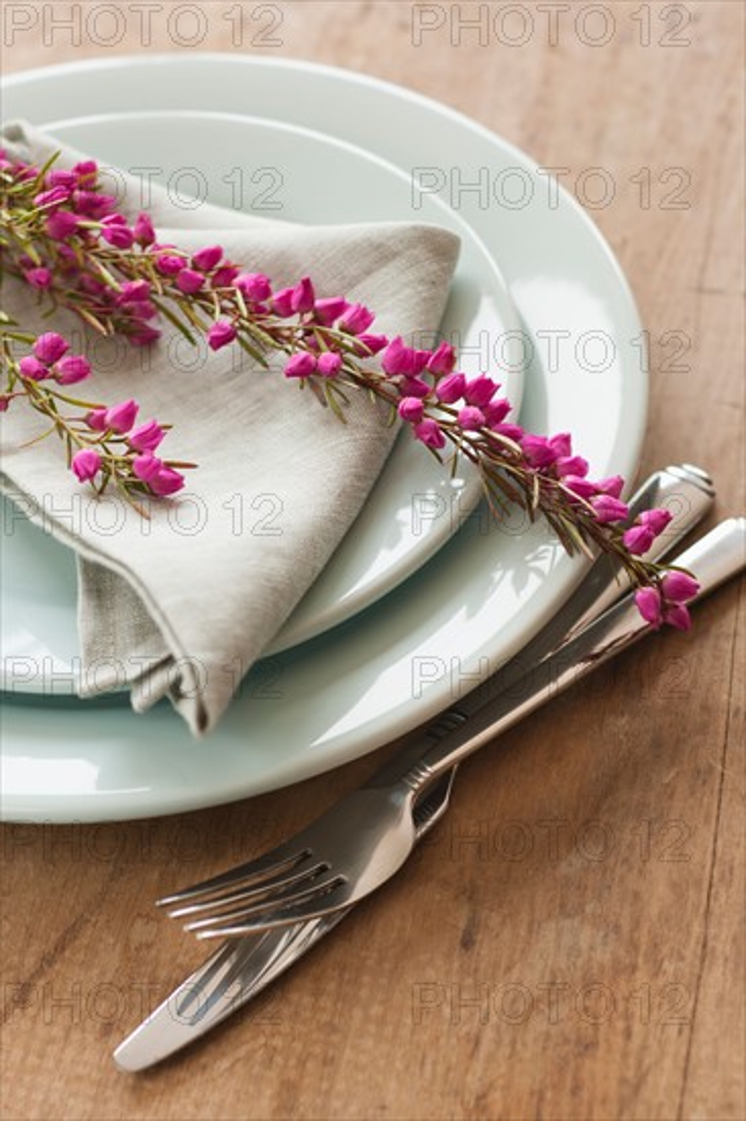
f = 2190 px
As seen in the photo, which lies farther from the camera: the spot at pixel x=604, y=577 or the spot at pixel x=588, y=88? The spot at pixel x=588, y=88
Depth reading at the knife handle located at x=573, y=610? 608 mm
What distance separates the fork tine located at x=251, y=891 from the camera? 550 mm
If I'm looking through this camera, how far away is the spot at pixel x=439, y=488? 592 mm
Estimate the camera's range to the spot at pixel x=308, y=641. 574 mm
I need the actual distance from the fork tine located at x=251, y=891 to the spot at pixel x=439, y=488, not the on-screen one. 121 mm
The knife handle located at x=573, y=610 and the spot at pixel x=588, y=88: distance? 268 mm
